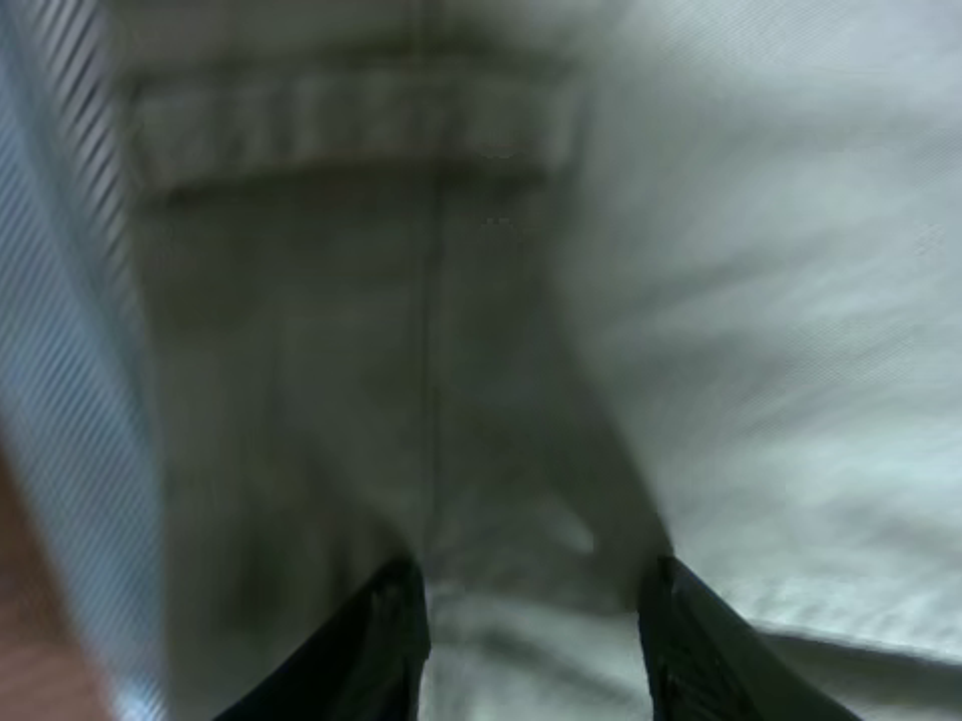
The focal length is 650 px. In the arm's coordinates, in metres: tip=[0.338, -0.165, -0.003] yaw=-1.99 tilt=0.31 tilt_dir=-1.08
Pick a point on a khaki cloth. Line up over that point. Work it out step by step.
Khaki cloth: at (488, 401)
Spot straight below the gripper: (518, 564)
Gap right in the image: about -0.005 m
Gap up in the image: about 0.028 m
Image right, in the arm's axes = (cos(yaw), sin(yaw)) = (cos(-1.99), sin(-1.99)) = (-0.407, -0.913)
Image up, in the arm's axes = (-sin(yaw), cos(yaw)) = (0.913, -0.407)
Move = gap right * image right + gap up * image up = -0.005 * (-0.407, -0.913) + 0.028 * (0.913, -0.407) = (0.028, -0.007) m
Goal = tip + move = (0.338, -0.165) + (0.028, -0.007) = (0.366, -0.172) m
Distance to move = sqrt(0.028^2 + (-0.007)^2) = 0.029 m
Already lined up (within 0.02 m)? 0.029 >= 0.02, so no
